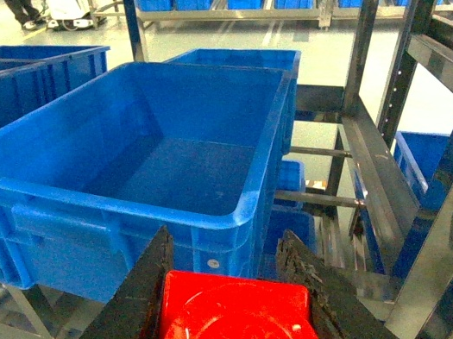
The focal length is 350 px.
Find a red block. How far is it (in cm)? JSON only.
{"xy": [235, 324], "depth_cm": 6.8}
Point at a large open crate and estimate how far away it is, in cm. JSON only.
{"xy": [135, 160], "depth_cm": 67.1}
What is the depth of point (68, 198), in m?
0.29
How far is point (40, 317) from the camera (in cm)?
76.6
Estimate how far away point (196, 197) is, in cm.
56.8
